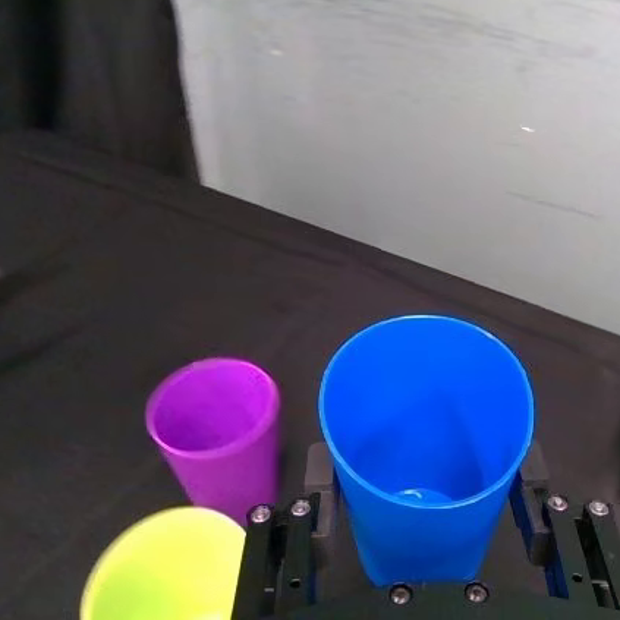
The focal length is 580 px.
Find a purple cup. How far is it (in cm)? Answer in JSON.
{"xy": [213, 411], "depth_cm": 32.6}
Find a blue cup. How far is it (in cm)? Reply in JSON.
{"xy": [425, 399], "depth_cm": 18.3}
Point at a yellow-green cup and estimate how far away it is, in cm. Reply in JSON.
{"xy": [170, 567], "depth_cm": 24.6}
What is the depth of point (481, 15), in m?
0.66
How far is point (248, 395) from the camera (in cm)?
32.2
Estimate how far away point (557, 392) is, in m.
0.41
